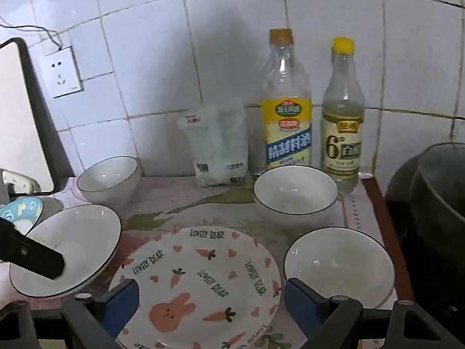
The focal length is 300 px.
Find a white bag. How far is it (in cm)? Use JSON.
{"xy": [219, 147], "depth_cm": 47.6}
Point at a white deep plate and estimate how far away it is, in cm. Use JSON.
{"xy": [71, 248], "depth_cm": 43.8}
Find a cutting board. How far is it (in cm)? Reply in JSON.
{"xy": [7, 120], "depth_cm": 52.5}
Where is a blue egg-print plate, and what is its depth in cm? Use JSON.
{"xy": [19, 211], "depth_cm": 55.2}
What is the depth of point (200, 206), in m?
0.48
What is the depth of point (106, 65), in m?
0.46
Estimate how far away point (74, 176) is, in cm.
64.1
